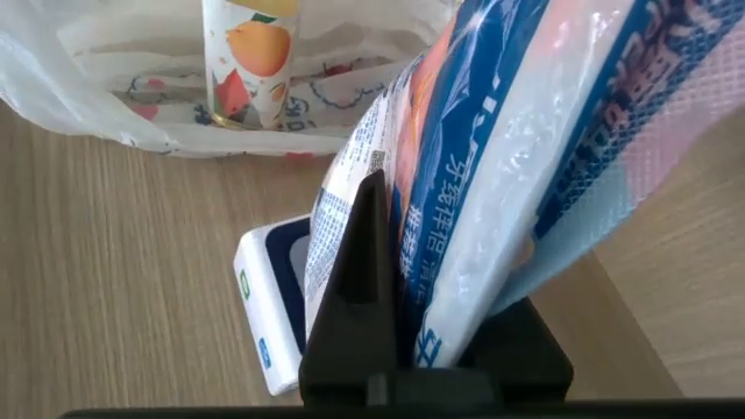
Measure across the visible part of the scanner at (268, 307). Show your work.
Physical size ≈ 10.6 cm
Edges: (266, 386), (272, 225)
Size in the image = sqrt((272 - 266)^2 + (386 - 225)^2) = 161 px
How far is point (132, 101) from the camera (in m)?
0.302
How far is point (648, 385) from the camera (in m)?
0.358
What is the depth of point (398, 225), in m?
0.091
